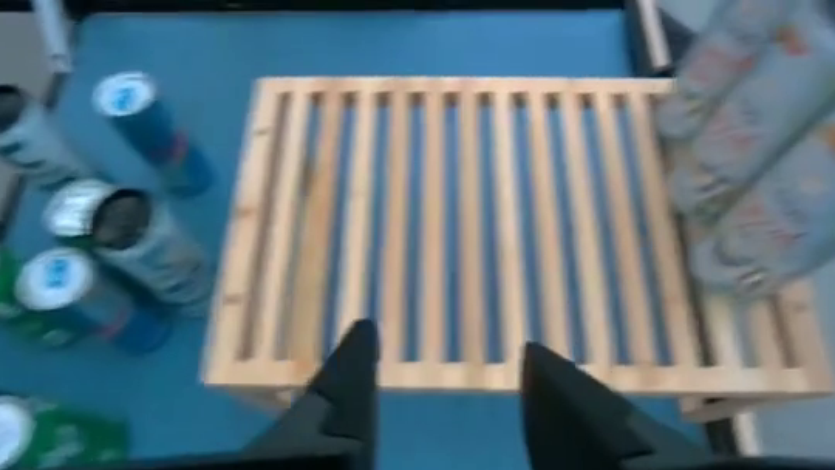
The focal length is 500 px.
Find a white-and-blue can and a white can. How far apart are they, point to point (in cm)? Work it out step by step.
White-and-blue can: pixel (65, 291), depth ≈ 36.2 cm
White can: pixel (832, 195), depth ≈ 23.0 cm
Difference in the image plane ≈ 45.5 cm
Depth difference = 36.2 − 23.0 = 13.2 cm
Distance = √(difference in the image plane² + depth difference²) = √(45.5² + 13.2²) = 47.4 cm
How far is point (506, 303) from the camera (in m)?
0.324
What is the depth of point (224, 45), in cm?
64.4
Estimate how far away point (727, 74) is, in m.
0.305
